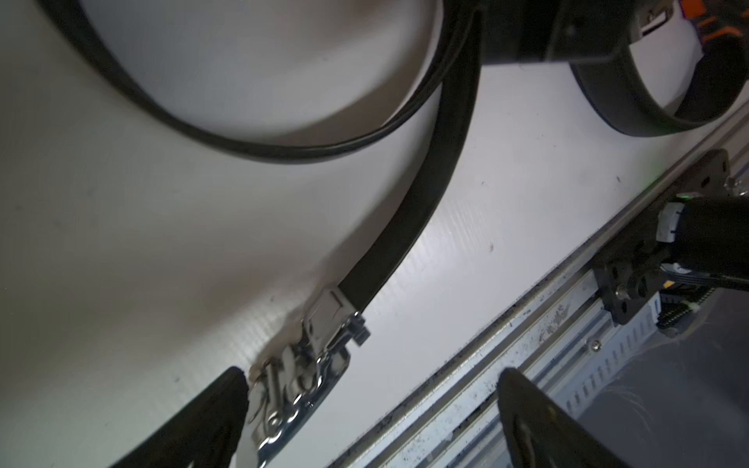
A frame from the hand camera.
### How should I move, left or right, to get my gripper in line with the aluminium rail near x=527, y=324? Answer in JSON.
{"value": "right"}

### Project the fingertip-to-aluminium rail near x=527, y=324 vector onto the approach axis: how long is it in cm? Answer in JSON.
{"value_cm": 9.0}

